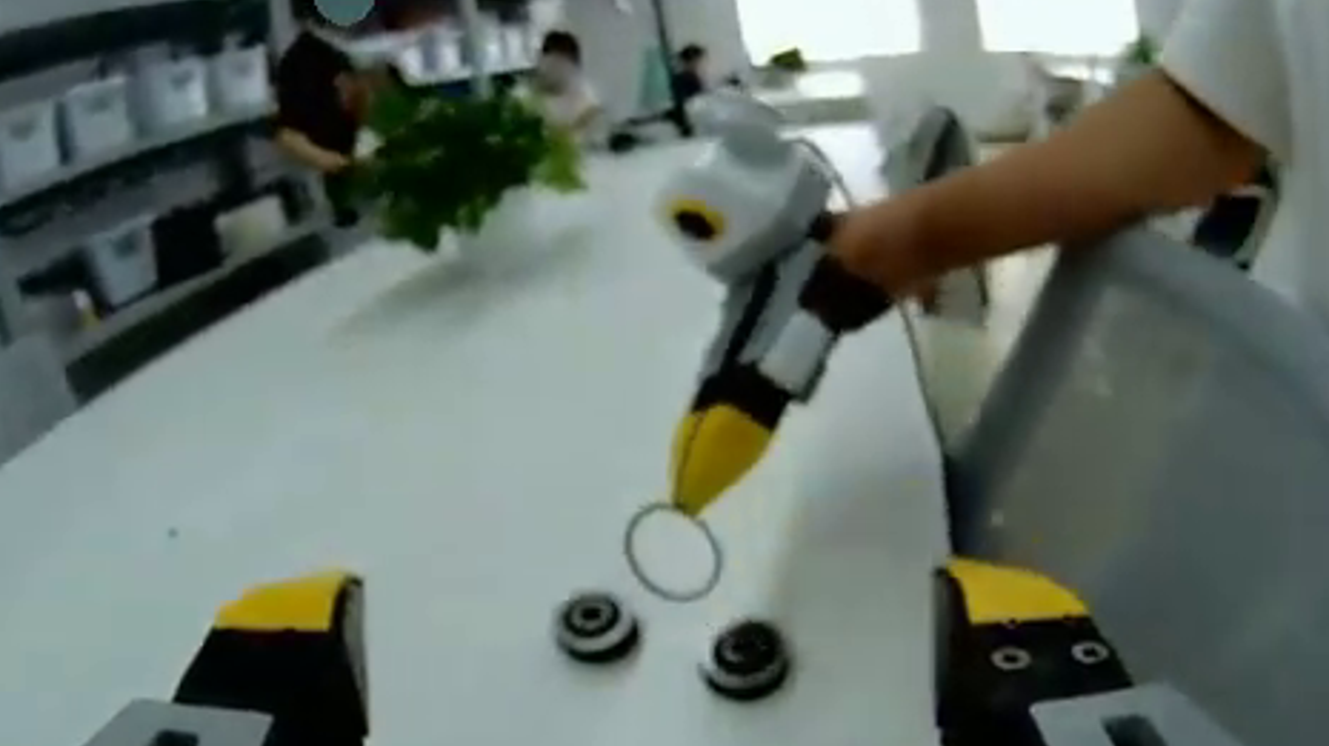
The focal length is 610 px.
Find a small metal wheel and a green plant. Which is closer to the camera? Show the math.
Small metal wheel: pixel (598, 630), depth ≈ 27.3 cm
Green plant: pixel (453, 158), depth ≈ 81.7 cm
Comparison: 27.3 < 81.7
Closer: small metal wheel
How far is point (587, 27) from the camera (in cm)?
508.3
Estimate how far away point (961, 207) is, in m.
0.29
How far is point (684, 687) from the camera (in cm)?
25.1
